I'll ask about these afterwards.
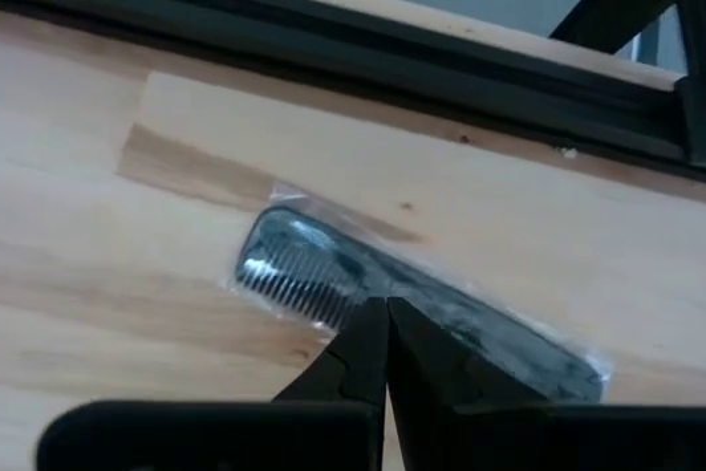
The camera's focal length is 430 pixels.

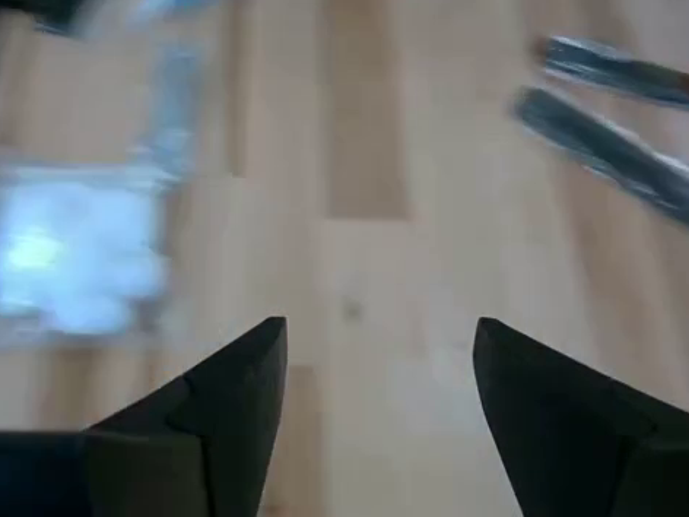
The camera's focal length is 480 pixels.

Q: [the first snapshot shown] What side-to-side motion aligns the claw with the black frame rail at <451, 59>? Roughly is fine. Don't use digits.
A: Right by twenty-five millimetres.
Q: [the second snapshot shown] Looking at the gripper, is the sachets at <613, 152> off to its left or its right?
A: Right.
